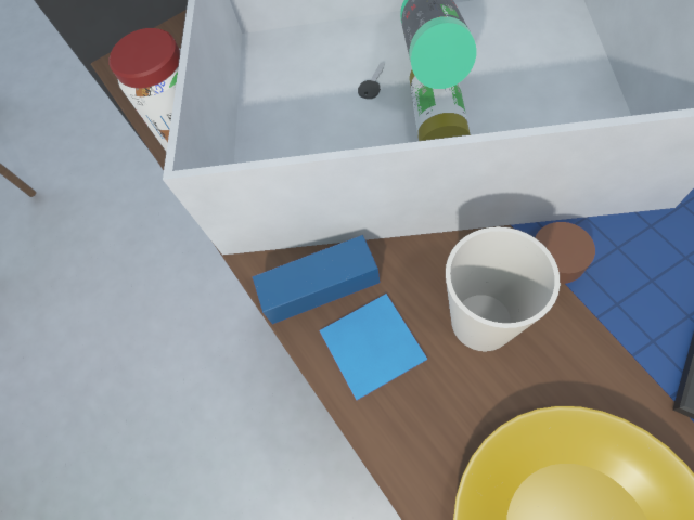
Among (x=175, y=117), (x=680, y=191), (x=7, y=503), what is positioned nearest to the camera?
(x=175, y=117)

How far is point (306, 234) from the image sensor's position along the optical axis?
16.50 inches

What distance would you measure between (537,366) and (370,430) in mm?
137

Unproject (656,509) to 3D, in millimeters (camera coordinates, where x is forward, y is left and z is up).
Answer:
(314, -202, -163)

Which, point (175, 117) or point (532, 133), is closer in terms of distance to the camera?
point (532, 133)

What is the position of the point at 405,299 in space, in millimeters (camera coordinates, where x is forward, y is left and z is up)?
(406, -49, -33)

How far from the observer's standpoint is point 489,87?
49.0 centimetres

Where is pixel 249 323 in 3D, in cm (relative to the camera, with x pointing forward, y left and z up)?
(139.3, 28.2, -18.4)

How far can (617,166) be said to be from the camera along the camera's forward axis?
0.352 m

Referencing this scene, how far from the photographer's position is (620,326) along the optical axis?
0.373 metres

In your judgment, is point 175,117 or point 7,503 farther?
point 7,503

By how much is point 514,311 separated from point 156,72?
34.2cm

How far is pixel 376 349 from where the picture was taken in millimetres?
387

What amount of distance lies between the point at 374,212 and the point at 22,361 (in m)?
1.471

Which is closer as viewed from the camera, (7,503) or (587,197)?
(587,197)

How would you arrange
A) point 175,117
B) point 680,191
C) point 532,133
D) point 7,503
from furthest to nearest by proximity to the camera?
point 7,503 → point 680,191 → point 175,117 → point 532,133

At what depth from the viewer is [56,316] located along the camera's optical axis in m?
1.479

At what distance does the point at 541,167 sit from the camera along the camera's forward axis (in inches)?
13.72

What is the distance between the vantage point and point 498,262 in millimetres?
351

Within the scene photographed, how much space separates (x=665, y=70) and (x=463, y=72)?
0.554 ft

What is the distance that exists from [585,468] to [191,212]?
34.3 centimetres

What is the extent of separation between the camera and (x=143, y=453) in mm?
1268

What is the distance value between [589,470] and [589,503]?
0.81 inches
